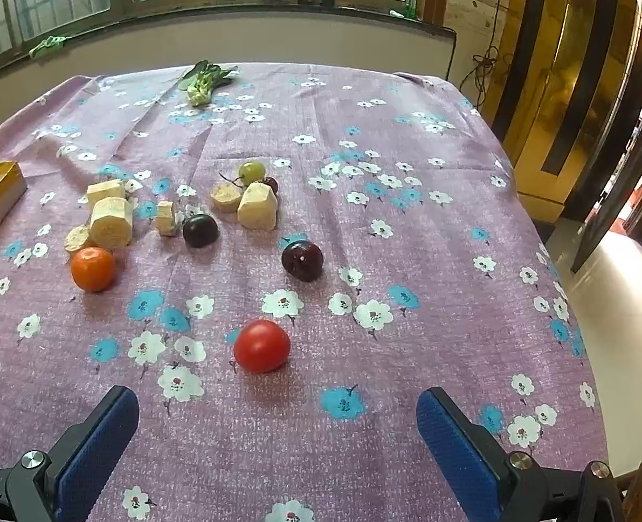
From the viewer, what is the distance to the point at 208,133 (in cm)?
38.5

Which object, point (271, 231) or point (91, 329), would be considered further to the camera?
point (271, 231)

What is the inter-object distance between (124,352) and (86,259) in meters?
0.079

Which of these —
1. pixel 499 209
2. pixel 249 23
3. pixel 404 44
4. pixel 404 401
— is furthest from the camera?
pixel 404 44

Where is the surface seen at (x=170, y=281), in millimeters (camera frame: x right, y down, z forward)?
(-109, 13, 222)

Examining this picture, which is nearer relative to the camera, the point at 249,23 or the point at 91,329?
the point at 91,329

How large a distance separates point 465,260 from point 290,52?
48.21 inches

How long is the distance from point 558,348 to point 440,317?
11.3cm

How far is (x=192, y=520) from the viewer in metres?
0.123

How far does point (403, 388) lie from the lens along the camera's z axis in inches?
7.52

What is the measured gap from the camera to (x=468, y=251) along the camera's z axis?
0.283 meters

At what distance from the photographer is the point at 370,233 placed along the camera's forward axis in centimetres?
28.2

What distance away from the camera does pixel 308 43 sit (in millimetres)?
1115

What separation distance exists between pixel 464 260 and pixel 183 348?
0.237 m

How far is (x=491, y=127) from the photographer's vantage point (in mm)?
1266

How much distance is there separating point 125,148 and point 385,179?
31.0 centimetres

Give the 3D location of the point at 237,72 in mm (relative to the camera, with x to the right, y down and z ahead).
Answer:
(-150, -378, 567)

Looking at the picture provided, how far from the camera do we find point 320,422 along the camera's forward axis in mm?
172

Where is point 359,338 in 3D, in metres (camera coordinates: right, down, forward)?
(0.026, 0.050, 0.212)

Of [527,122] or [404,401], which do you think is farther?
[527,122]

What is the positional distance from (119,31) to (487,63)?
5.042ft

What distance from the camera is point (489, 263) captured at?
0.897 feet

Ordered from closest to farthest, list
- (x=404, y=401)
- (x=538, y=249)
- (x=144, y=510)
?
(x=144, y=510) < (x=404, y=401) < (x=538, y=249)
